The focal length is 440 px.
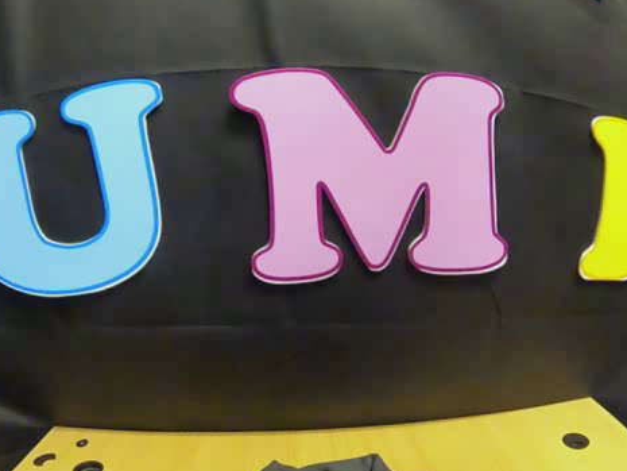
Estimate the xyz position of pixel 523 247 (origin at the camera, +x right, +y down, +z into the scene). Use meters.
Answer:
(0.320, 0.000, 0.600)

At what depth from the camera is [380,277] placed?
1.924 ft

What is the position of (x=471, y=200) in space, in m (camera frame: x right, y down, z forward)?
(0.219, -0.063, 0.570)

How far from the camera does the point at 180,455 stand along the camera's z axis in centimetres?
58.2

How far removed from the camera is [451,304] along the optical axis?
608 millimetres

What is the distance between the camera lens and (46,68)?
1.522 ft

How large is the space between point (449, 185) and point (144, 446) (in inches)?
26.07

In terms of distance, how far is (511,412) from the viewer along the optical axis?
69.9 centimetres

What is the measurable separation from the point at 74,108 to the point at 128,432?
615 mm

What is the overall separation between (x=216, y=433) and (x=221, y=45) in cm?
67.8

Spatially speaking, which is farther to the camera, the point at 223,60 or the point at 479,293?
the point at 479,293

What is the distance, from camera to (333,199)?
552 millimetres

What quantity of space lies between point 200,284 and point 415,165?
0.340 metres

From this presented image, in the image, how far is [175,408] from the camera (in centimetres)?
61.9

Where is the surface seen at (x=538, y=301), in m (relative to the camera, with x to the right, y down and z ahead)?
(0.368, 0.090, 0.623)

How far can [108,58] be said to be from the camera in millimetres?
478

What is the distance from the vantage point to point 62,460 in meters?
0.531

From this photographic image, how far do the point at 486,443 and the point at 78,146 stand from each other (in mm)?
797

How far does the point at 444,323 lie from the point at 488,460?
0.261 metres

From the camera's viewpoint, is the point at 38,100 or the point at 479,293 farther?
the point at 479,293
